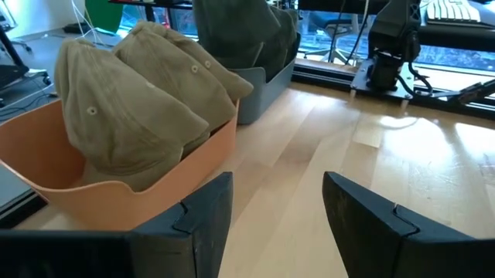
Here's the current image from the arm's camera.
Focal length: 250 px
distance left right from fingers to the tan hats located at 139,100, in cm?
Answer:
11.3 left
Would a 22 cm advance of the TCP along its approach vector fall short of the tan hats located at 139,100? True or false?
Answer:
false
